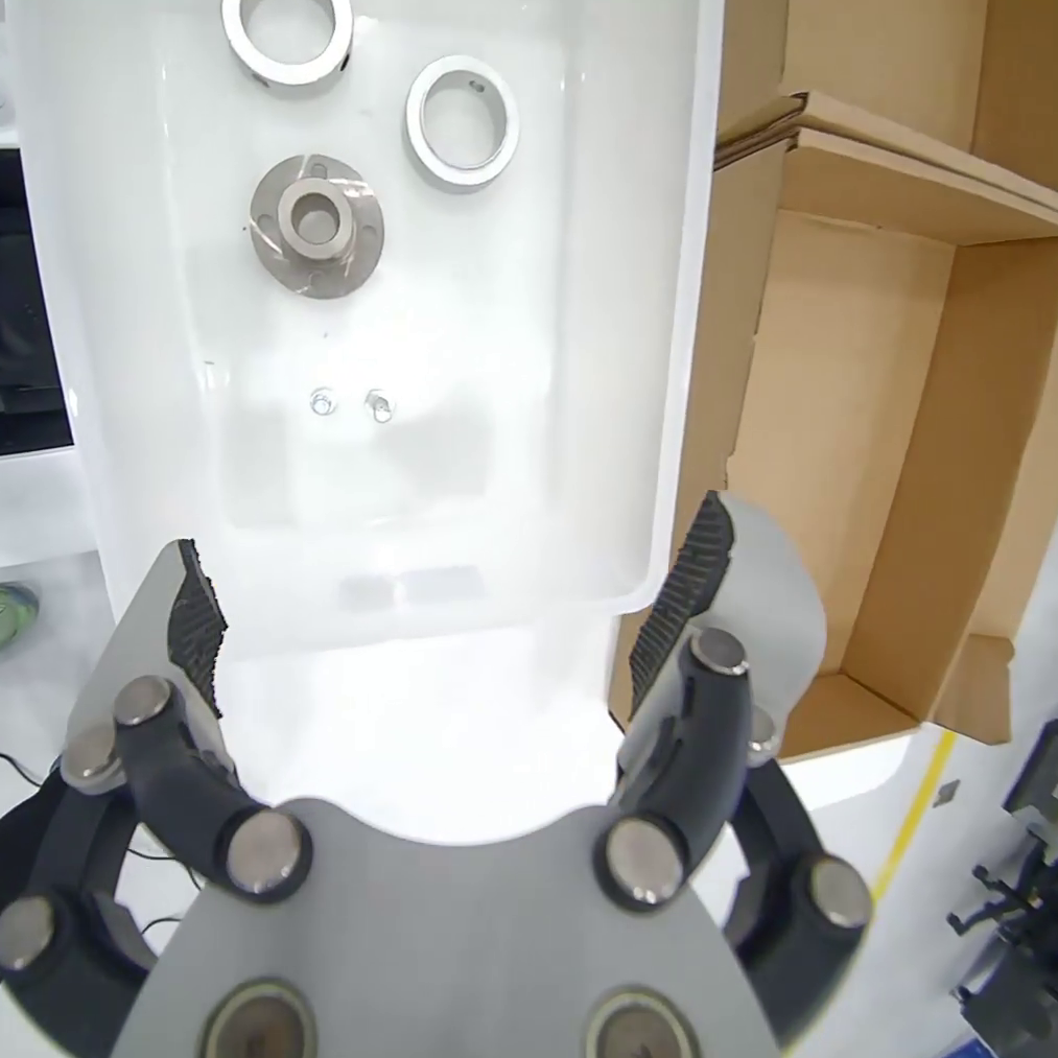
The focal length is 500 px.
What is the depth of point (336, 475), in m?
0.26
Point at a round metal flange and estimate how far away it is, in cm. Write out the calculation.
Position in the image: (314, 265)
Endpoints: (266, 266), (368, 185)
Span in the image = sqrt((368 - 266)**2 + (266 - 185)**2) = 130 px
Actual span ~ 5.6 cm
Distance = focal length * actual span / span in the image = 500 * 5.6 / 130 = 21.5 cm
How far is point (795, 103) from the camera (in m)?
0.17
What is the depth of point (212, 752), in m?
0.08
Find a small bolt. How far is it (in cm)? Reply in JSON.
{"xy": [380, 403], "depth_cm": 24.8}
